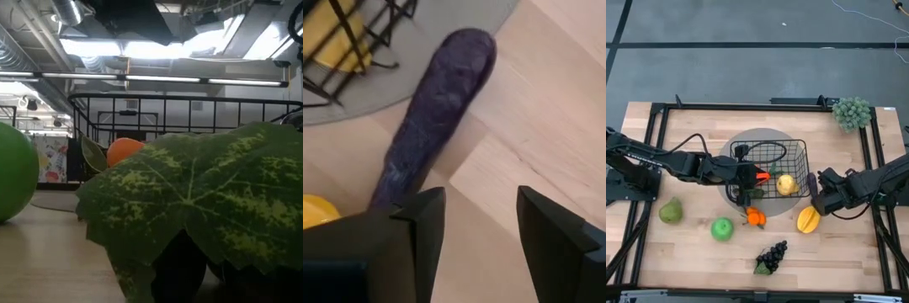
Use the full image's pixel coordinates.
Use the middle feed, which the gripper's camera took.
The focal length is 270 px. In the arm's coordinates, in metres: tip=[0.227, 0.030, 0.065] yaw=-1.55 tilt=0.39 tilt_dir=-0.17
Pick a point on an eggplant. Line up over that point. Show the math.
Eggplant: at (432, 114)
Going straight down, the gripper lands at: (462, 180)
Error right in the picture ≈ -0.019 m
Error up in the picture ≈ 0.038 m
Picture right, in the arm's axes = (cos(yaw), sin(yaw)) = (cos(-1.55), sin(-1.55)) = (0.021, -1.000)
Picture up, in the arm's axes = (-sin(yaw), cos(yaw)) = (1.000, 0.021)
Move = error right · picture right + error up · picture up = -0.019 · (0.021, -1.000) + 0.038 · (1.000, 0.021) = (0.038, 0.020) m
New position = tip + move = (0.227, 0.030) + (0.038, 0.020) = (0.265, 0.050) m
Length of the move = √(0.038² + 0.020²) = 0.043 m
Lined up before the move (within 0.02 m)? 0.043 ≥ 0.02, so no
